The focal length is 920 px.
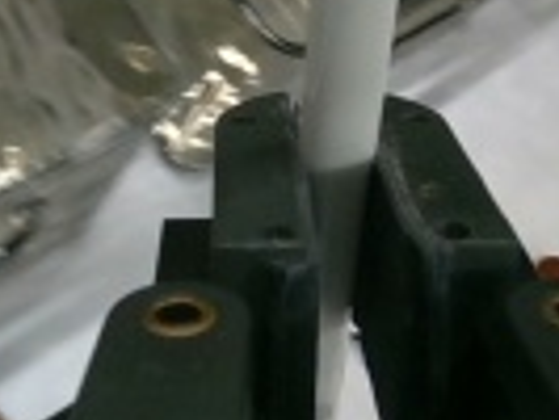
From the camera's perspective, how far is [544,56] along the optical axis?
360mm

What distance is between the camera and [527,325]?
0.070m

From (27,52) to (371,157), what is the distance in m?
0.172

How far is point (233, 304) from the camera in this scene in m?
0.072

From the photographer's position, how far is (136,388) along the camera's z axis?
6.3 cm

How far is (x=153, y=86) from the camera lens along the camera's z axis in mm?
199

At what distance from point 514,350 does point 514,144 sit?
27.5 centimetres

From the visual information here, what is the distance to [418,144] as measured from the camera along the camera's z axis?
95 millimetres

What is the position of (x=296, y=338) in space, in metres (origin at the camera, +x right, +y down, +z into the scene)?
(0.001, 0.010, 0.078)

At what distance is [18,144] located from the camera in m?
0.251

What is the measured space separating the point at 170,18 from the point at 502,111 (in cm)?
15.4

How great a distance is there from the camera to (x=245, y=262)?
0.254 feet

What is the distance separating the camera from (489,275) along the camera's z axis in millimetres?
77

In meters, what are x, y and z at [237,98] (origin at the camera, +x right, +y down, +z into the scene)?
(-0.011, -0.029, 0.230)

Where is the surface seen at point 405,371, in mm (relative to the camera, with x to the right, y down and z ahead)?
(11, 14, 82)
